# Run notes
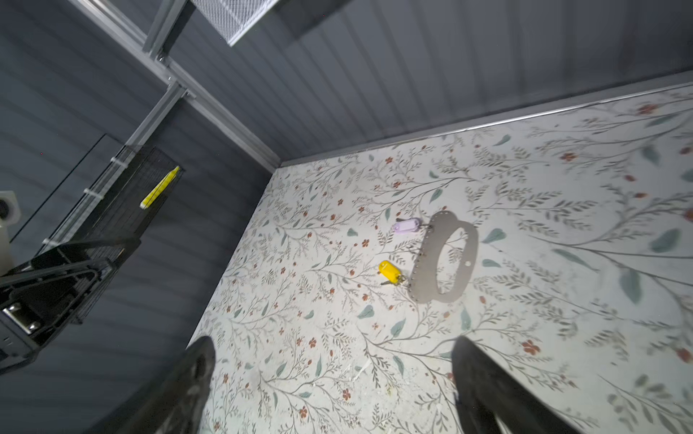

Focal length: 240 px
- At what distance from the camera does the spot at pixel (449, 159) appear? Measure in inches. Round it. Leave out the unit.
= 18
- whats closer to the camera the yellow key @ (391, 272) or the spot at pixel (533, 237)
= spot at pixel (533, 237)
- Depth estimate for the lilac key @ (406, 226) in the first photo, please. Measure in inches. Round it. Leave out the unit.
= 17
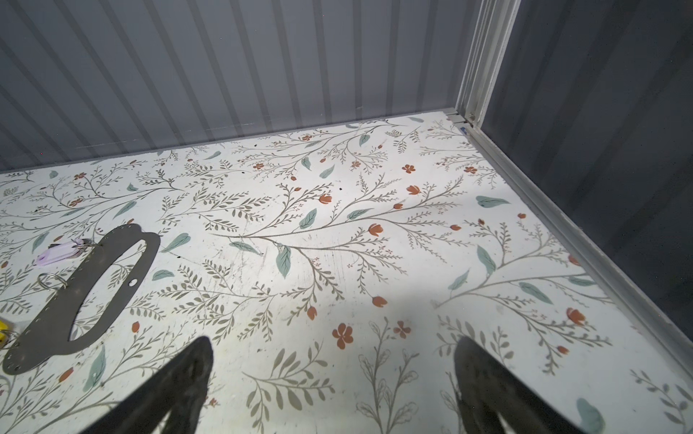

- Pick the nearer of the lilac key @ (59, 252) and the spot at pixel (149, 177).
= lilac key @ (59, 252)
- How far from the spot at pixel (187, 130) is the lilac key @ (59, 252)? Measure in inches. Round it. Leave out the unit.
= 10
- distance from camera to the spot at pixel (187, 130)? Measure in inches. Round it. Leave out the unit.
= 18
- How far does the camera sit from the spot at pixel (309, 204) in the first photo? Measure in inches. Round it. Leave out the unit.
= 26
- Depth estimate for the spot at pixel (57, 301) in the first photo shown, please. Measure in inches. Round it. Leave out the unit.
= 9
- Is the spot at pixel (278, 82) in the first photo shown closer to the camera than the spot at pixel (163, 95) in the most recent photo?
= no
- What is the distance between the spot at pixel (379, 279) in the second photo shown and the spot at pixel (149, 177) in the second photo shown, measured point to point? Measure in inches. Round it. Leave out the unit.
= 14
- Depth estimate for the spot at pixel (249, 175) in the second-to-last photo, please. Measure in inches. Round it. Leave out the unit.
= 36
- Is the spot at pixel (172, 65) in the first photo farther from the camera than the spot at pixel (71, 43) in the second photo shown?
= yes
